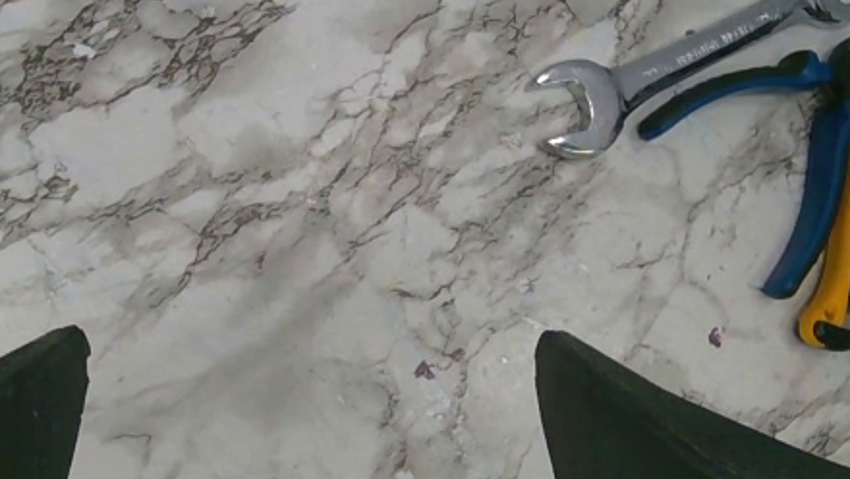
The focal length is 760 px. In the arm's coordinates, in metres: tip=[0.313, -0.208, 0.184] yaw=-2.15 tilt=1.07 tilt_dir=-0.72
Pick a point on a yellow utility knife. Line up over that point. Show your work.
Yellow utility knife: at (837, 319)
Going straight down, the gripper lands at: (225, 369)
Gap right in the image ~ 0.297 m
Gap up in the image ~ 0.025 m
Image right, in the arm's axes = (cos(yaw), sin(yaw)) = (cos(-2.15), sin(-2.15)) = (-0.547, -0.837)
Image up, in the arm's axes = (-sin(yaw), cos(yaw)) = (0.837, -0.547)
Move = gap right * image right + gap up * image up = 0.297 * (-0.547, -0.837) + 0.025 * (0.837, -0.547) = (-0.142, -0.262) m
Goal = tip + move = (0.313, -0.208) + (-0.142, -0.262) = (0.171, -0.470) m
Length of the move = sqrt((-0.142)**2 + (-0.262)**2) = 0.298 m
Lined up to begin with (within 0.02 m)? 0.298 >= 0.02, so no
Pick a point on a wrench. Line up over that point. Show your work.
Wrench: at (605, 93)
Going straight down, the gripper lands at: (225, 369)
Gap right in the image ~ 0.176 m
Gap up in the image ~ 0.131 m
Image right, in the arm's axes = (cos(yaw), sin(yaw)) = (cos(-2.15), sin(-2.15)) = (-0.547, -0.837)
Image up, in the arm's axes = (-sin(yaw), cos(yaw)) = (0.837, -0.547)
Move = gap right * image right + gap up * image up = 0.176 * (-0.547, -0.837) + 0.131 * (0.837, -0.547) = (0.013, -0.219) m
Goal = tip + move = (0.313, -0.208) + (0.013, -0.219) = (0.326, -0.427) m
Length of the move = sqrt(0.013**2 + (-0.219)**2) = 0.219 m
Lined up to begin with (within 0.02 m)? 0.219 >= 0.02, so no
